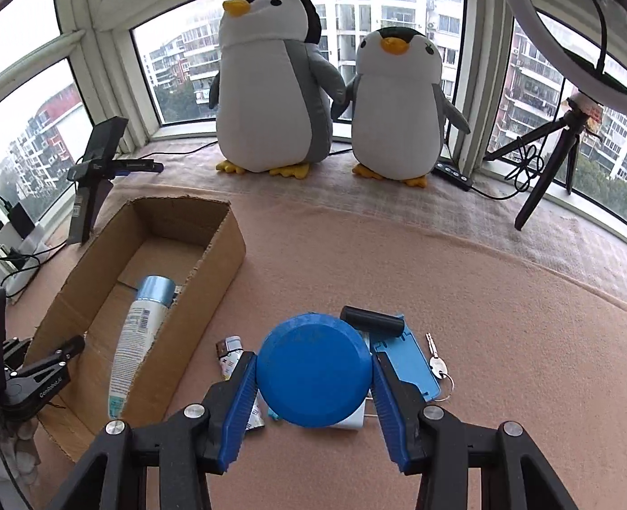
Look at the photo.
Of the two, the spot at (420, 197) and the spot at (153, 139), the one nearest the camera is the spot at (420, 197).
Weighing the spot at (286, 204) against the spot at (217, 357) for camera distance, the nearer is the spot at (217, 357).
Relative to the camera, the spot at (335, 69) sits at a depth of 305 millimetres.
